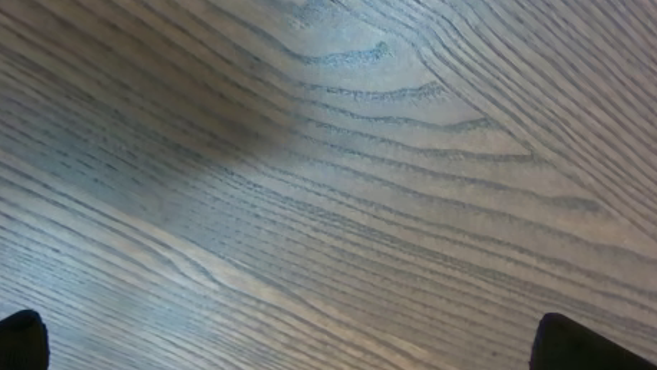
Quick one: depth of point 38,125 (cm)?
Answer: Roughly 17.9 centimeters.
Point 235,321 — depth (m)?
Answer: Roughly 0.238 meters.
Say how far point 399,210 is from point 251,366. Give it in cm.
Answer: Roughly 11.7 centimeters.
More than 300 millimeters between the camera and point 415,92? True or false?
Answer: False.
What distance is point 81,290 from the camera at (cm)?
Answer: Roughly 21.2 centimeters.
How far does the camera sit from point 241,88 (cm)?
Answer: Roughly 19.2 centimeters.
